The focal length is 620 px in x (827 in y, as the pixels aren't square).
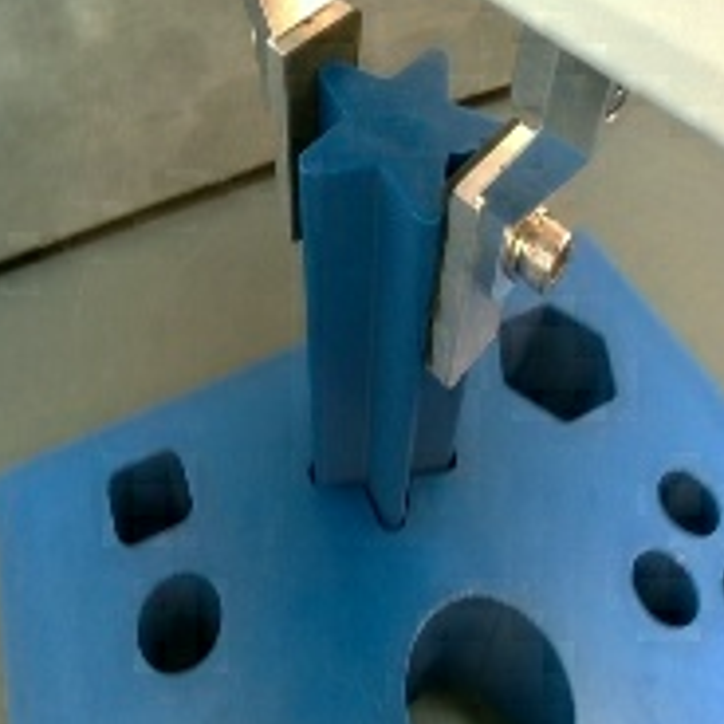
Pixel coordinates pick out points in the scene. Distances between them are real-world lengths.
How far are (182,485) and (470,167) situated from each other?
0.12 metres

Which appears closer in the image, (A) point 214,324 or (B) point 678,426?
(B) point 678,426

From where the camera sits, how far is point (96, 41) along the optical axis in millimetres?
304

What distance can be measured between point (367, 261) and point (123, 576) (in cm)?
9.4

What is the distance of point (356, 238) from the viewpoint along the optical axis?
0.13 meters

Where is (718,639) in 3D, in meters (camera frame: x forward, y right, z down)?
(0.163, 0.094, 0.055)

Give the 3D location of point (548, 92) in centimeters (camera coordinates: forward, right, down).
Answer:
(10.3, 3.1, -3.3)

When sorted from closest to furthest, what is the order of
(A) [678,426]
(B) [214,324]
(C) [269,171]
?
(A) [678,426] → (B) [214,324] → (C) [269,171]

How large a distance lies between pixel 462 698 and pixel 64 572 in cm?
12.3

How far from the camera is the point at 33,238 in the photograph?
29.7cm

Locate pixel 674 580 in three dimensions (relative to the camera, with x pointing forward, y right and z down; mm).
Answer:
(177, 90, 47)

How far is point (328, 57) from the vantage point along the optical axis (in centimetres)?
13.5

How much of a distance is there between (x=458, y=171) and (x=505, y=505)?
0.09 m

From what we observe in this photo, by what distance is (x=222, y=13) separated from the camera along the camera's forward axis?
1.073 ft

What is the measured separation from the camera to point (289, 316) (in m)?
0.29

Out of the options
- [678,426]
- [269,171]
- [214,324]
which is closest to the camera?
[678,426]

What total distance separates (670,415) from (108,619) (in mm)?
178

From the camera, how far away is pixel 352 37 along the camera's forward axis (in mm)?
137

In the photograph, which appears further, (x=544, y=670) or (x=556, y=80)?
(x=544, y=670)

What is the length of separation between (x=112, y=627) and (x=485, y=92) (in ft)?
1.14

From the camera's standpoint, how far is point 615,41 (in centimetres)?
7.3

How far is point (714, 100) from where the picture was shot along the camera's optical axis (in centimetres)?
6.7
